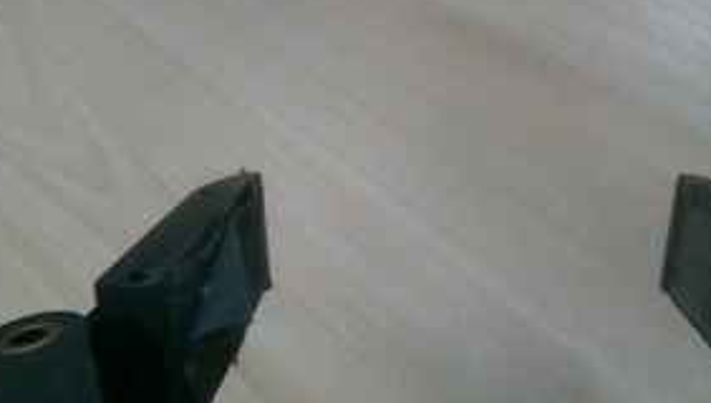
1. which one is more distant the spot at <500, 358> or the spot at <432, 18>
I'd go with the spot at <432, 18>.
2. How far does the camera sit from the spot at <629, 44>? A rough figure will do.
Looks like 18 cm.
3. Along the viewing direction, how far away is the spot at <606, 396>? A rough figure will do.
13 cm.
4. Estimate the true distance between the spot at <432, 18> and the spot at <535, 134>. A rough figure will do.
~6 cm
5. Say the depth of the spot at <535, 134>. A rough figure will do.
Roughly 17 cm from the viewpoint.
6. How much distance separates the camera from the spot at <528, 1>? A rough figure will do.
Approximately 20 cm.
